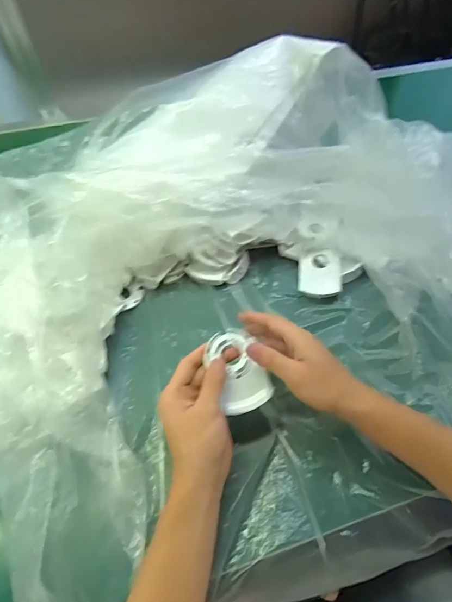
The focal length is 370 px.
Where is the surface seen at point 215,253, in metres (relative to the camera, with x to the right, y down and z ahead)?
(-0.012, -0.065, 0.523)

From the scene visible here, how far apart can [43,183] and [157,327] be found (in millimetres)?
209

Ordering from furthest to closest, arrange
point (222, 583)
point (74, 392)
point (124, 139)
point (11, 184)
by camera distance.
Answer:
point (124, 139), point (11, 184), point (74, 392), point (222, 583)

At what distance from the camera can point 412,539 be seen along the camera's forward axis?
1.083 feet

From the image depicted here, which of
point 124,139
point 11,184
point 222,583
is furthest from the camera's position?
point 124,139

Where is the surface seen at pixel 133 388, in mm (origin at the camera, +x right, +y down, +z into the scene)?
(-107, 105, 450)

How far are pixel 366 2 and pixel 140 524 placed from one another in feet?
6.489

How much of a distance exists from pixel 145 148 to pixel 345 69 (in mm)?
299

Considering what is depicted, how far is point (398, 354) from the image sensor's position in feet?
1.352

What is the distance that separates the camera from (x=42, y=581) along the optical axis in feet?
1.075

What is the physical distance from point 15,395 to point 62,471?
0.087 metres

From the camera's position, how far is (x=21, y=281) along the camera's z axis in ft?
1.369

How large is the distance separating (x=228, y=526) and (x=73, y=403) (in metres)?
0.193

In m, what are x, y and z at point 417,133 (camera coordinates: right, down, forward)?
(0.299, -0.258, 0.547)

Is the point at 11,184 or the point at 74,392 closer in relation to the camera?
the point at 74,392

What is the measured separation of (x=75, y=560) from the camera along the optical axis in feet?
1.095

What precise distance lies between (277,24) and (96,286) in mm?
2068

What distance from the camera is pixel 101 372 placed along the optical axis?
434mm

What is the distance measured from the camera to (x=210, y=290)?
0.527m

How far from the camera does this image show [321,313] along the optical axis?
49.3 centimetres

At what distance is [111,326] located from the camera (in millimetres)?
481

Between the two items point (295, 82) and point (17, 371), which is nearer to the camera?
point (17, 371)

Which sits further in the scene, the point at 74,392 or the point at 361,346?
the point at 361,346
